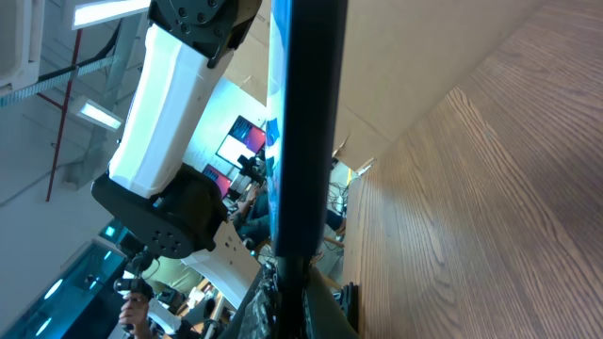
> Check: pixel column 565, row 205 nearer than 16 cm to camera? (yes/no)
No
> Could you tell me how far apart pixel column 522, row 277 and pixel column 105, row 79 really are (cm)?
About 459.9 cm
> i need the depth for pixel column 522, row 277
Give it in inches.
About 14.2 in
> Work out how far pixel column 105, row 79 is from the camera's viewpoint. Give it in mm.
About 3847 mm
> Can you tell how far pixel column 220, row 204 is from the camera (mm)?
About 404 mm
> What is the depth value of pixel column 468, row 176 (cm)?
About 54.0 cm
